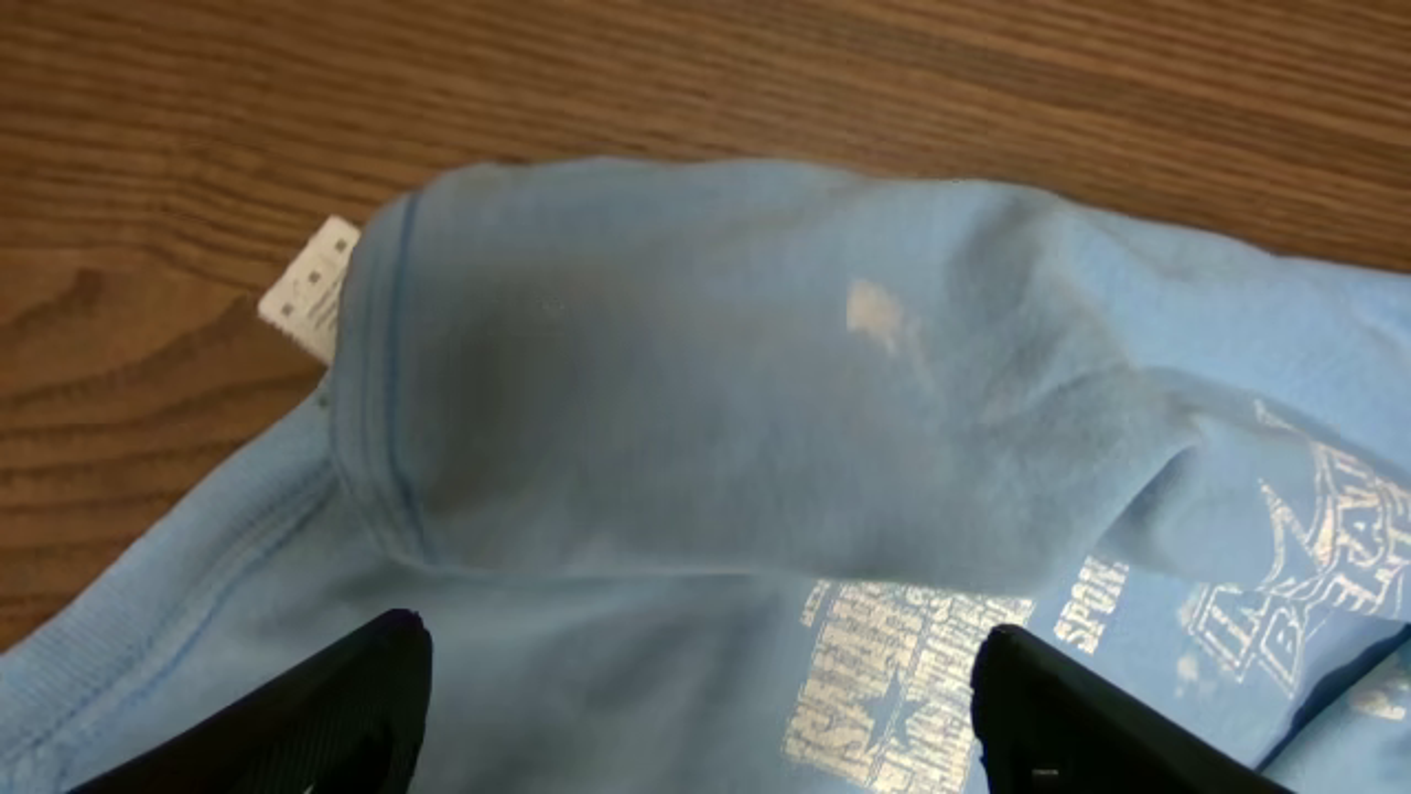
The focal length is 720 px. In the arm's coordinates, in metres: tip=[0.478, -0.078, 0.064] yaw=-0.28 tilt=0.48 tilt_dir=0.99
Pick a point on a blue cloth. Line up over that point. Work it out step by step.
Blue cloth: at (757, 422)
Where the gripper would land: (662, 563)
Gap right in the image ≈ 0.020 m
Gap up in the image ≈ 0.030 m
Image right, in the arm's axes = (cos(yaw), sin(yaw)) = (cos(-0.28), sin(-0.28)) = (0.961, -0.276)
Image up, in the arm's axes = (-sin(yaw), cos(yaw)) = (0.276, 0.961)
Move = gap right * image right + gap up * image up = 0.020 * (0.961, -0.276) + 0.030 * (0.276, 0.961) = (0.028, 0.023) m
Target = tip + move = (0.478, -0.078) + (0.028, 0.023) = (0.506, -0.055) m
Distance to move = sqrt(0.028^2 + 0.023^2) = 0.036 m
Lined up to begin with (within 0.02 m)? 0.036 >= 0.02, so no
